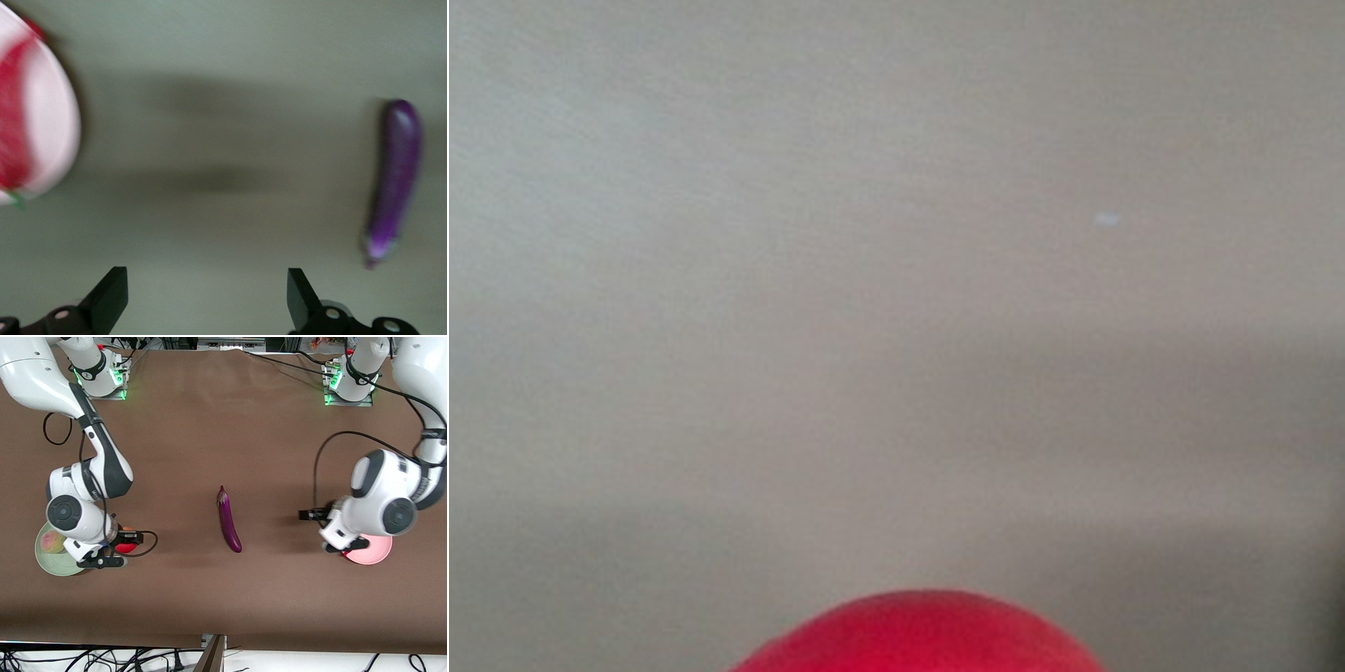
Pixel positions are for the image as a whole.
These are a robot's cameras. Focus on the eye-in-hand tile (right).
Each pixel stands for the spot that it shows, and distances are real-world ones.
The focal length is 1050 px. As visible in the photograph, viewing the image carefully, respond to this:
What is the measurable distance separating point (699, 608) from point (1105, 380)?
0.388ft

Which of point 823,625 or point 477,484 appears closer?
point 823,625

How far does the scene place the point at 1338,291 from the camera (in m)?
0.245

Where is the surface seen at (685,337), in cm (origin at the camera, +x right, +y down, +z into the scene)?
(-5.1, 0.1, 26.4)

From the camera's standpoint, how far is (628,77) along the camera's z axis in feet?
0.859

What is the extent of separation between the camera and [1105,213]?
0.251 meters

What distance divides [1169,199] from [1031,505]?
8.2 centimetres

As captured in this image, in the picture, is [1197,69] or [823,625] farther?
[1197,69]

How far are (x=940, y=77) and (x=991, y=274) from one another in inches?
1.89

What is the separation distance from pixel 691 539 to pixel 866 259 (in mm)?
84

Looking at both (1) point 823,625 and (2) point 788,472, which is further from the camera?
(2) point 788,472

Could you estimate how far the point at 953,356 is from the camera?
0.257 m

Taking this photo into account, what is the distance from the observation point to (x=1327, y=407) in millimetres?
247

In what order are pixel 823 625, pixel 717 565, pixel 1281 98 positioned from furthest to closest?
1. pixel 717 565
2. pixel 1281 98
3. pixel 823 625

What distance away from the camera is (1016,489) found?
257 mm

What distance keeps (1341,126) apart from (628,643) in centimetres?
21.8

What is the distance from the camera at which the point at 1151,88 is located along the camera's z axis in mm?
248

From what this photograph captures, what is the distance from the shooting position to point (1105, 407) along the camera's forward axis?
0.253 meters

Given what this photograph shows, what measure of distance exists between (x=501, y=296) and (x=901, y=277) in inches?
3.90

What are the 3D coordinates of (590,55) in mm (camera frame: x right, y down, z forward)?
(-72, -66, 262)

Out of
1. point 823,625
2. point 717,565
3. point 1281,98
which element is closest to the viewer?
point 823,625

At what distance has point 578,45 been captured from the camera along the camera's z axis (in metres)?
0.263

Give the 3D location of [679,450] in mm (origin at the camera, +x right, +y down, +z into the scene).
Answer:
(-54, 29, 266)
